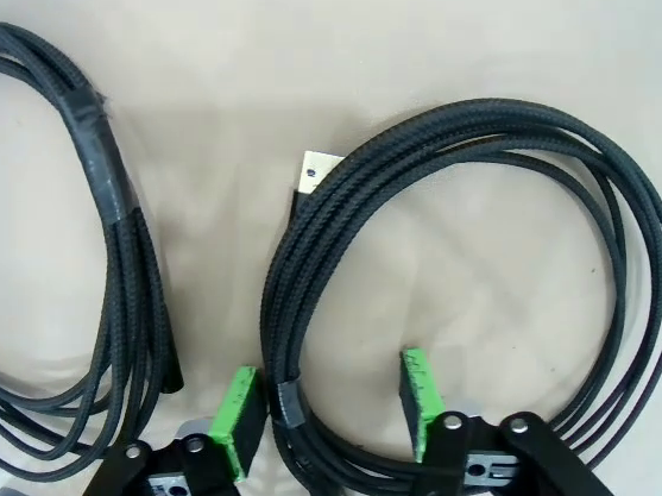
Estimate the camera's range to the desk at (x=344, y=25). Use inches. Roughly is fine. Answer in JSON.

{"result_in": 5}

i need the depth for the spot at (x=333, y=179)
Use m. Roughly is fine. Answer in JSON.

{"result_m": 0.12}

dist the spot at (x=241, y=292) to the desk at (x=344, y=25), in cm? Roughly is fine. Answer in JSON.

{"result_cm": 9}

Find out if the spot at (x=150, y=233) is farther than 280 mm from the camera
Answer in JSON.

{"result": false}

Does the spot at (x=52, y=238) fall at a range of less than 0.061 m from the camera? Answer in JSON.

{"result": false}

